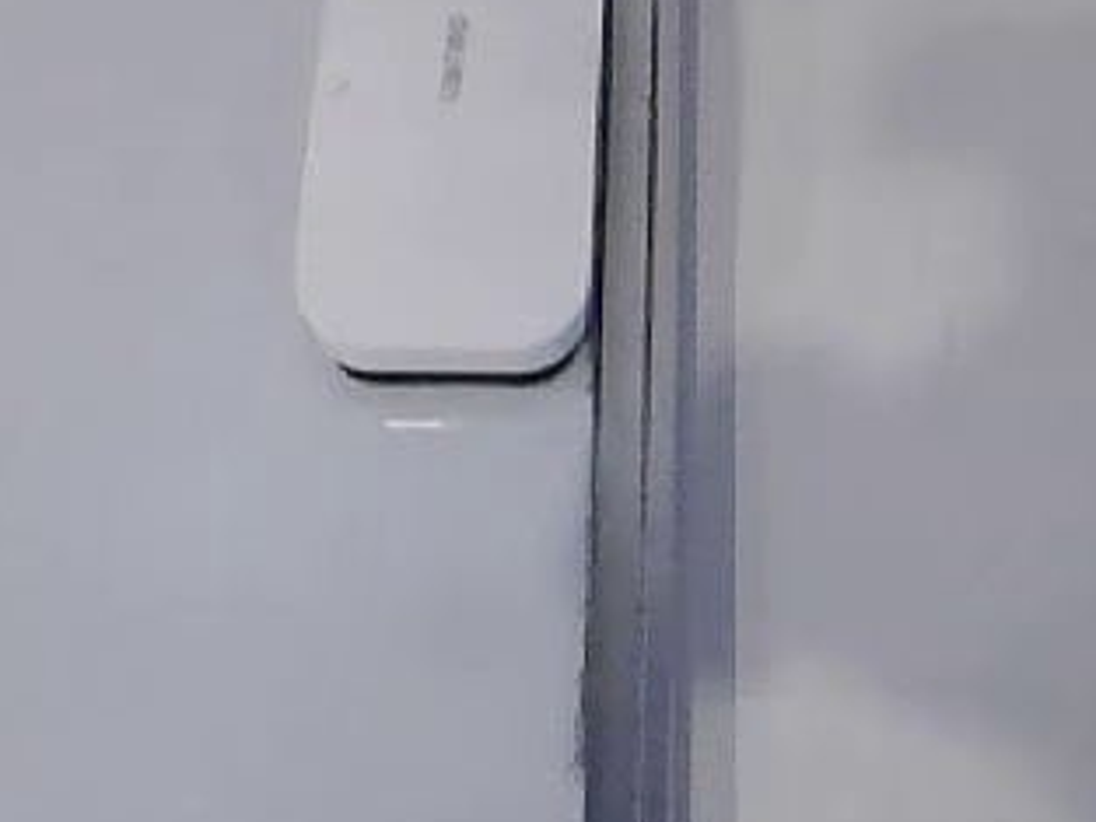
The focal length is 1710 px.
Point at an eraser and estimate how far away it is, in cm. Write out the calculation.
Location: (460, 117)
Endpoints: (308, 101), (595, 115)
Apparent size = sqrt((595 - 308)**2 + (115 - 101)**2) = 287 px
Real size ~ 6.3 cm
Depth = focal length * real size / apparent size = 1710 * 6.3 / 287 = 37.5 cm
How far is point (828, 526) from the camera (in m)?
0.36
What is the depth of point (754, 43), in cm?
41.1
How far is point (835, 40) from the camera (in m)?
0.41
